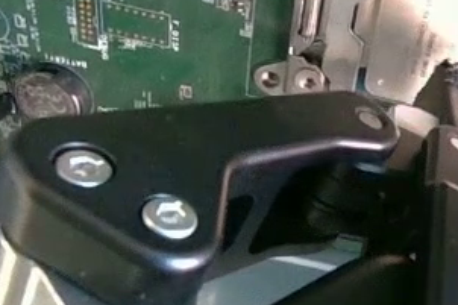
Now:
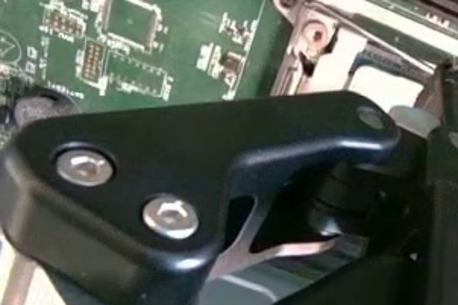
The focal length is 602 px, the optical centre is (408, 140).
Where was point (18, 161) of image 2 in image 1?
on the gripper
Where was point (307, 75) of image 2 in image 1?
out of view
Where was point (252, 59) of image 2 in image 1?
out of view
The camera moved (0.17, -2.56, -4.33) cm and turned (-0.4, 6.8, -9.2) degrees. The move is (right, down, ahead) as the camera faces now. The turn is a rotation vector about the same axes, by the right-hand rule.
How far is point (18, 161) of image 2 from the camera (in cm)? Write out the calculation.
Match in image 1: it moves with the camera, so can't triangulate
Depth ≈ 6.9 cm
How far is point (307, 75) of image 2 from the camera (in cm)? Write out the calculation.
Match in image 1: out of view, so can't triangulate
Depth ≈ 19.6 cm
